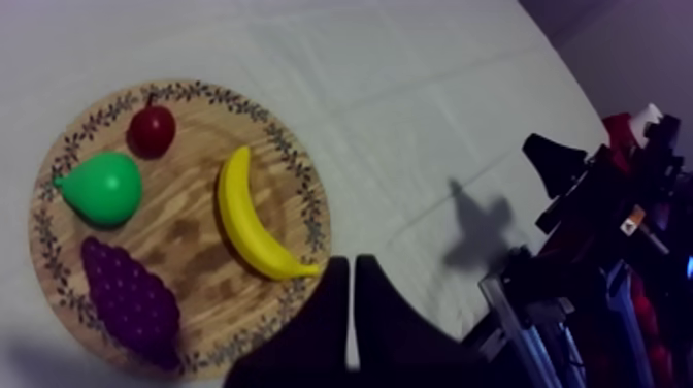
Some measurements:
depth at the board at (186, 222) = 39.6 cm
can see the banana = yes
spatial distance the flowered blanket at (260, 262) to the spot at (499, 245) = not found
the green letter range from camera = not found
